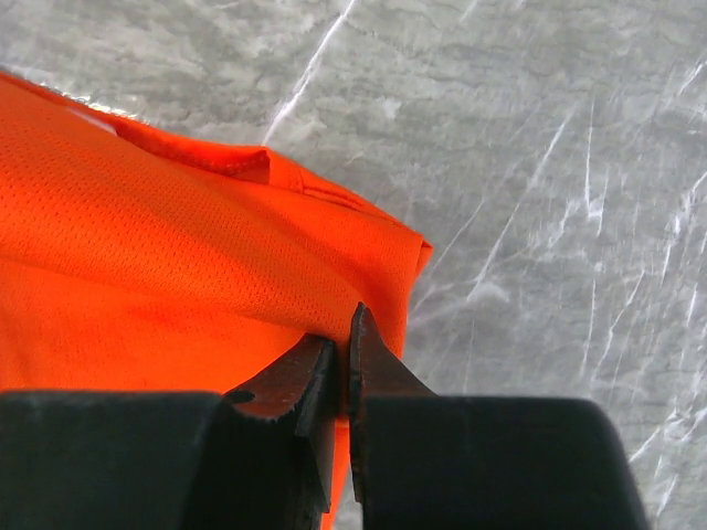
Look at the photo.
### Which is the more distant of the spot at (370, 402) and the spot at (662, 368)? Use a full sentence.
Between the spot at (370, 402) and the spot at (662, 368), the one lying at greater depth is the spot at (662, 368).

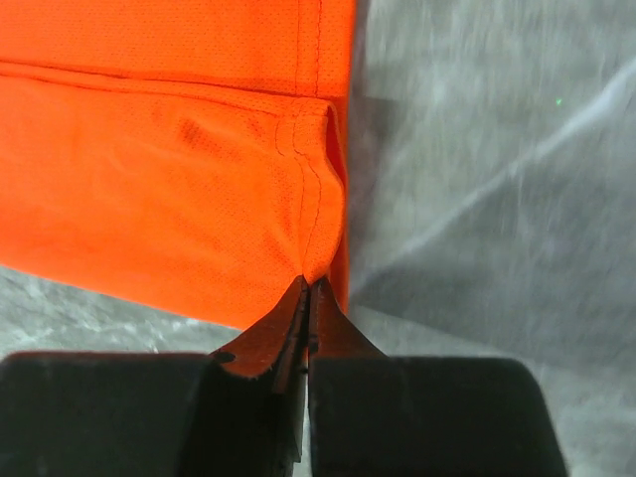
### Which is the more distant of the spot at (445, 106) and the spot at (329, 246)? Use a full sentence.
Between the spot at (445, 106) and the spot at (329, 246), the one lying at greater depth is the spot at (329, 246).

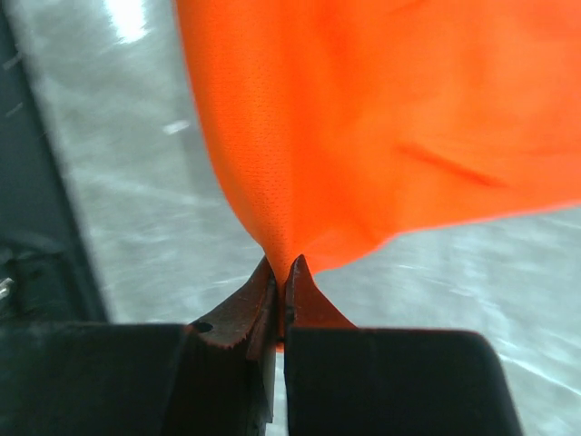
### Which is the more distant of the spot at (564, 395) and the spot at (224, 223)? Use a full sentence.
Between the spot at (564, 395) and the spot at (224, 223), the one lying at greater depth is the spot at (564, 395).

